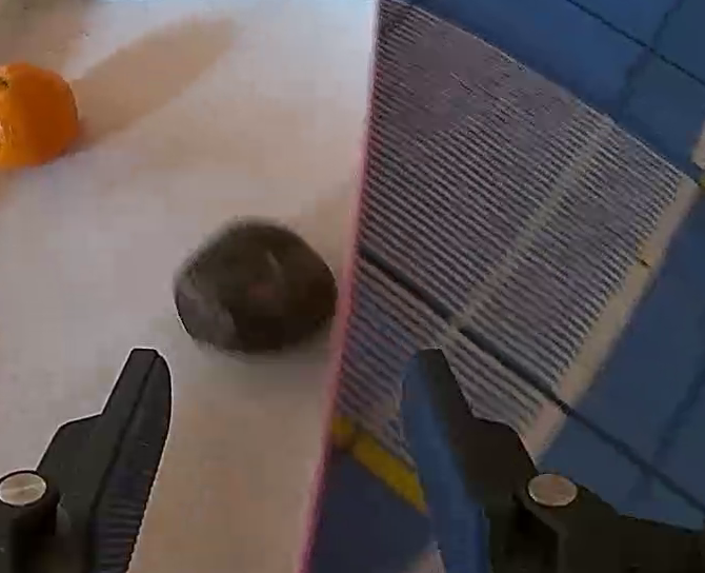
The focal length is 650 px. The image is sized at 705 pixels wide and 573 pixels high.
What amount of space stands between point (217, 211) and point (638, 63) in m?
0.18

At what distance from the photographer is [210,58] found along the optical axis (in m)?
0.24

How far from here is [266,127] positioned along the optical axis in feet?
0.74

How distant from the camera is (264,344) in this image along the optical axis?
166 millimetres

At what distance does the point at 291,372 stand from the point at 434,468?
0.304 feet

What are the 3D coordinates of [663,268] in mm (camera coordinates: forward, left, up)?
(203, -106, 3)

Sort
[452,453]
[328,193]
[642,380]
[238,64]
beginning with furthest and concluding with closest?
[238,64] > [328,193] > [642,380] > [452,453]

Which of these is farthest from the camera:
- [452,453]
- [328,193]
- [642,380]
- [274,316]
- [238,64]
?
[238,64]

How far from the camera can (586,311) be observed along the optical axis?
0.20 m

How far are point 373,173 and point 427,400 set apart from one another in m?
0.13

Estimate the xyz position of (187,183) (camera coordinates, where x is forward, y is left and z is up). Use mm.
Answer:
(216, 57, 35)

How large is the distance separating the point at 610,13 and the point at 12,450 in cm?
28.8

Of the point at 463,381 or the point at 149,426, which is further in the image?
the point at 463,381

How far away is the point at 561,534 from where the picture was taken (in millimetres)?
75

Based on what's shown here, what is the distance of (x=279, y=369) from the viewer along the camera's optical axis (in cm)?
18.6

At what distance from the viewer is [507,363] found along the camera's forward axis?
19.1 centimetres

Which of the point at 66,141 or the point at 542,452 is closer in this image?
the point at 542,452

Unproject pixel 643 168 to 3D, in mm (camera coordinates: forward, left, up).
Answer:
(219, -108, 40)

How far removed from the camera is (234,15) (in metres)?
0.25

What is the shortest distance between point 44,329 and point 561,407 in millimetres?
163

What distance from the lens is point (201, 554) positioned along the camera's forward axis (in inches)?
6.43

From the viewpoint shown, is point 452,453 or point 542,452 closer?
point 452,453

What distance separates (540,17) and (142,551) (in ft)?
0.81
